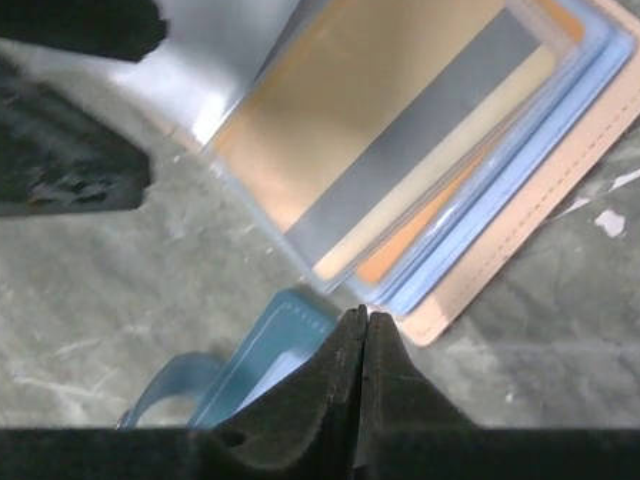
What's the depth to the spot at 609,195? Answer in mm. Roughly 157 mm from the viewpoint.
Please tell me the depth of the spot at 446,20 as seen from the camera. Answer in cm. About 15.0 cm from the camera.
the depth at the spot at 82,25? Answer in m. Maybe 0.136 m.
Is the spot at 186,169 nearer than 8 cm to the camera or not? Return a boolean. false
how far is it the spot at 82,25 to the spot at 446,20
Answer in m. About 0.082 m, straight-line.
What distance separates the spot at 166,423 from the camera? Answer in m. Close to 0.230 m.
